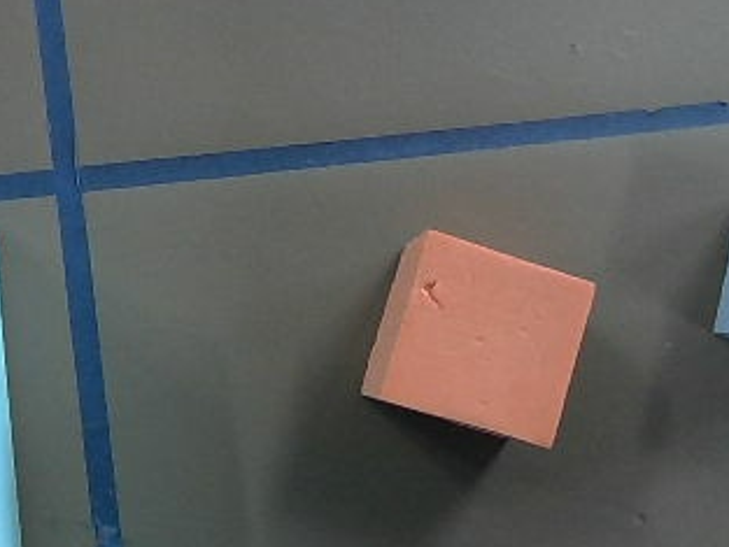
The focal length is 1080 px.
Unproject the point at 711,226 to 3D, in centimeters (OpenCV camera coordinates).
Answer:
(14.2, -1.9, 44.4)

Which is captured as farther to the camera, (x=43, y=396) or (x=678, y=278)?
(x=678, y=278)

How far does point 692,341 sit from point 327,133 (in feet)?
0.56

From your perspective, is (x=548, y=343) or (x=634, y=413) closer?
(x=548, y=343)

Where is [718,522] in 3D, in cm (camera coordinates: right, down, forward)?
(14.2, 10.0, 43.5)

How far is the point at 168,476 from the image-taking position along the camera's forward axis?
1.340 feet

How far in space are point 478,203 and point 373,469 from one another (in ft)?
0.37

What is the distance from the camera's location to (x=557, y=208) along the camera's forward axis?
43.6 centimetres

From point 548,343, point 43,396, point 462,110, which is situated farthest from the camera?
point 462,110

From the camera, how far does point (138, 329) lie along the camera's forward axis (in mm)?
411

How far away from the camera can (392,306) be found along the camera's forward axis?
0.40 metres

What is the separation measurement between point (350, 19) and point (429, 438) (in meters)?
0.17

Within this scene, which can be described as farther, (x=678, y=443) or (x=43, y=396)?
(x=678, y=443)

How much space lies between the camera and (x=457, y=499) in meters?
0.42

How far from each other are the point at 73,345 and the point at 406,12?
0.18m

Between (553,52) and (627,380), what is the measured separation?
0.14m

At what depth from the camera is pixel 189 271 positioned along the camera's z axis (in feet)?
1.36

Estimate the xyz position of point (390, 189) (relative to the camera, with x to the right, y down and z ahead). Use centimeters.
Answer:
(1.0, -3.3, 42.7)

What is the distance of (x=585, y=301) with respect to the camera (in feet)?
1.23

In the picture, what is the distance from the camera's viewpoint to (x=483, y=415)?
0.37m

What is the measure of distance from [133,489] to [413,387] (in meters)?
0.12

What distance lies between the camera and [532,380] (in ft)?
1.22

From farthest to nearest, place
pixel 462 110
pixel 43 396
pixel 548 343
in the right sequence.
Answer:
1. pixel 462 110
2. pixel 43 396
3. pixel 548 343
